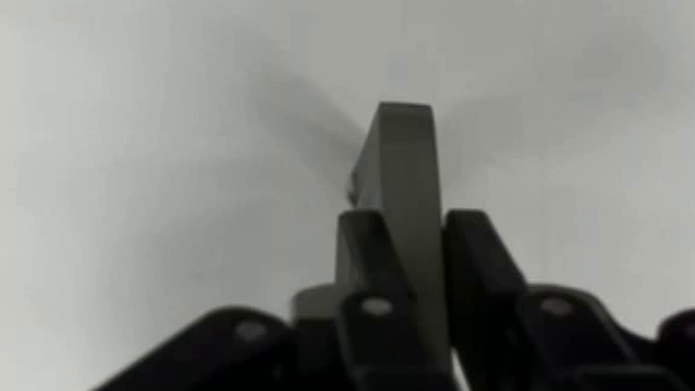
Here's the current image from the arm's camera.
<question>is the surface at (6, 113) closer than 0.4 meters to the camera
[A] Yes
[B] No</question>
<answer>[A]</answer>
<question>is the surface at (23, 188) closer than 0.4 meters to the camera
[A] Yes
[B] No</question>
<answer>[A]</answer>
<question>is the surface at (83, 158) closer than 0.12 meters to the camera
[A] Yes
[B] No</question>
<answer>[B]</answer>
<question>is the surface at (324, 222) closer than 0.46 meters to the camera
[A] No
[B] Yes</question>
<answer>[B]</answer>
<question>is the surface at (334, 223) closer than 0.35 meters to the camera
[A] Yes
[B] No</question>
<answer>[A]</answer>
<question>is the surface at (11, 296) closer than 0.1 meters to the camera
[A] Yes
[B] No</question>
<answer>[B]</answer>
